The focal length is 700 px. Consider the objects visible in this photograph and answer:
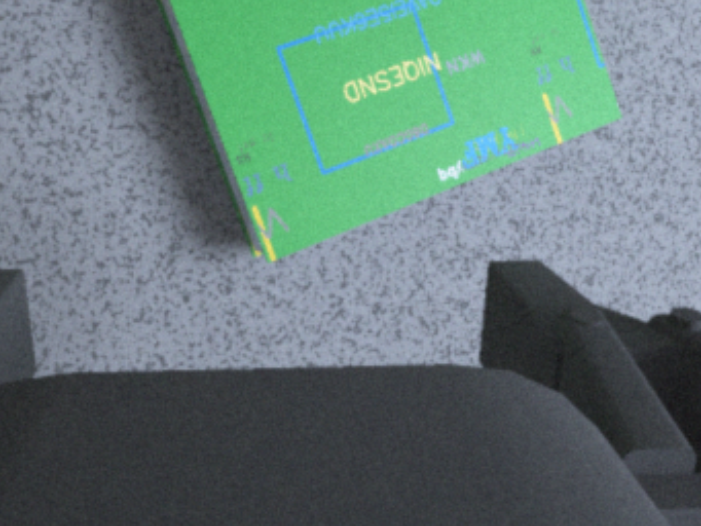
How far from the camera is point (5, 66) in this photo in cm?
20.2

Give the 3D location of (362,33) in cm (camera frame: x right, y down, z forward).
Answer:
(0.4, -7.2, 21.6)

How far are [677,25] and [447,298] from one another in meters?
0.14

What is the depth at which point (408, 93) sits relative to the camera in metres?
0.22

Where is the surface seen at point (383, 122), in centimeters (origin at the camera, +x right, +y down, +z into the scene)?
(1.0, -4.5, 22.0)

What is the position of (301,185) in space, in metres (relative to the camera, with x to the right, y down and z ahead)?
(-0.015, -0.024, 0.213)

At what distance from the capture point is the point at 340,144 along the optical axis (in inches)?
8.51

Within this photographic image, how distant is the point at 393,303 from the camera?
0.25 metres

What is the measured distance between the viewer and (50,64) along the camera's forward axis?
0.21 meters

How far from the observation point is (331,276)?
0.24 metres

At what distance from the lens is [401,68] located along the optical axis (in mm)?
221

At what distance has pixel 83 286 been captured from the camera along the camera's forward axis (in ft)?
0.71

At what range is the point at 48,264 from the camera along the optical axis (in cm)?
21.1

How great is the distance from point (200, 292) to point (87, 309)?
3.6cm
